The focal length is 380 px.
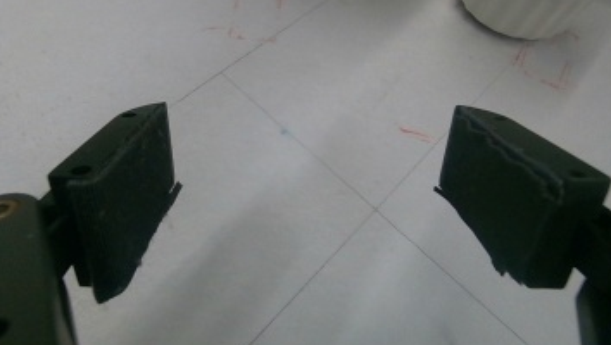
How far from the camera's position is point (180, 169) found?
0.147m

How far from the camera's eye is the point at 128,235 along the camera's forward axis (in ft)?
0.266

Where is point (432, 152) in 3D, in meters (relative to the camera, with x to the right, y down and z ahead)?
(0.054, -0.009, 0.165)

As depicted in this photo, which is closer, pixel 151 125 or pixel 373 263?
pixel 151 125

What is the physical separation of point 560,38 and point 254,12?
162mm

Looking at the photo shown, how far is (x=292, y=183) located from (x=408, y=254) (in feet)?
0.169

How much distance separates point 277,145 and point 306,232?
0.039 m

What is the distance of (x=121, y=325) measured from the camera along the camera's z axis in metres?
0.120

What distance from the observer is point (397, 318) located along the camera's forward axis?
13.3 centimetres

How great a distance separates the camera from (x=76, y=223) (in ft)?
0.232

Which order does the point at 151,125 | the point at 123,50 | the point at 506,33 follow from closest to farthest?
1. the point at 151,125
2. the point at 123,50
3. the point at 506,33

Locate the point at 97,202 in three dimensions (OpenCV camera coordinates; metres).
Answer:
(-0.040, 0.006, 0.070)

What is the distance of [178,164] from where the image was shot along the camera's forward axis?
5.84 inches

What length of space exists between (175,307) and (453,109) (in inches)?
5.70

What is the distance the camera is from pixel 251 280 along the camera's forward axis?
0.132 m

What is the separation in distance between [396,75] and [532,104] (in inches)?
2.56

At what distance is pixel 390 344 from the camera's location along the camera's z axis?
129mm

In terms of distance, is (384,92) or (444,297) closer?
(444,297)

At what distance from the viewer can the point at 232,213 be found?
0.467ft

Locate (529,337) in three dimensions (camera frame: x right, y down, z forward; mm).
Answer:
(77, 57, 135)

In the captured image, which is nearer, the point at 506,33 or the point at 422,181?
the point at 422,181

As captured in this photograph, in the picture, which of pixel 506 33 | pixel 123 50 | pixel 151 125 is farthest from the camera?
pixel 506 33

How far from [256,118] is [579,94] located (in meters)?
0.157
